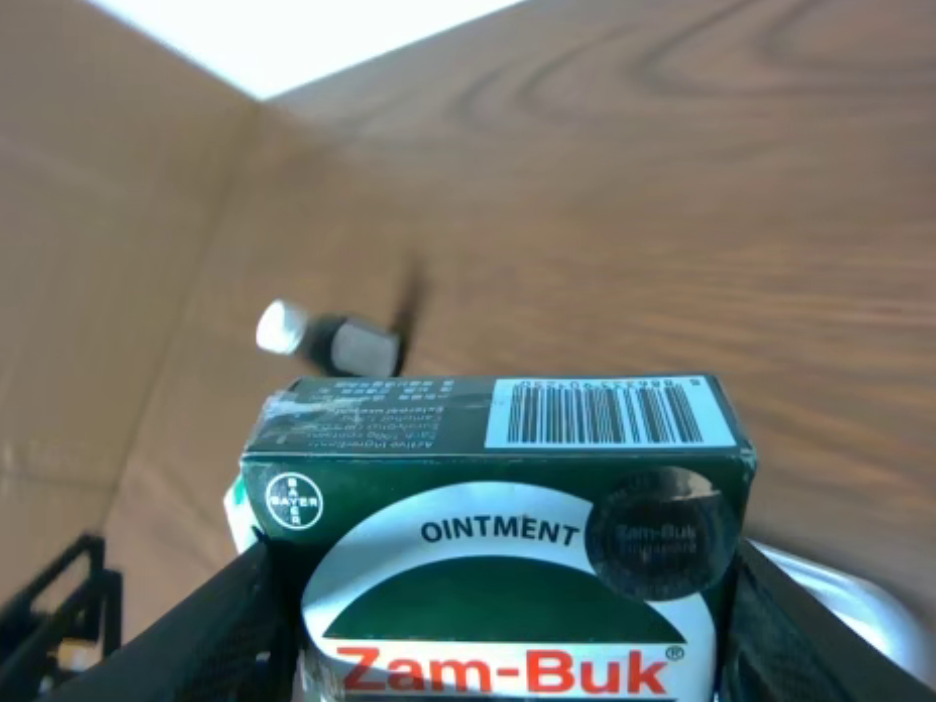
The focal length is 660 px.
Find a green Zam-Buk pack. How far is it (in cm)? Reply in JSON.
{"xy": [499, 515], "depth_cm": 7.7}
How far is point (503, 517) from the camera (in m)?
0.077
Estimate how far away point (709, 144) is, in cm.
39.0
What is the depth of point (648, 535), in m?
0.076
